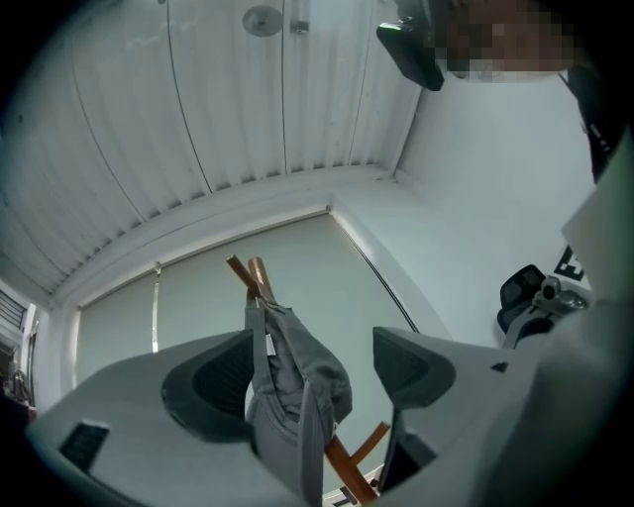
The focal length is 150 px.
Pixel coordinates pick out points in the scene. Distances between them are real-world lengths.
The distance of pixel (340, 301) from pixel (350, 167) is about 4.7 ft.
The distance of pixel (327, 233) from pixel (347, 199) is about 1.2 ft.
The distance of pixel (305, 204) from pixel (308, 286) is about 2.6 ft.
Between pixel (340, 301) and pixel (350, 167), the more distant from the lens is pixel (350, 167).
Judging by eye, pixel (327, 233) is 4.5 ft from the camera.
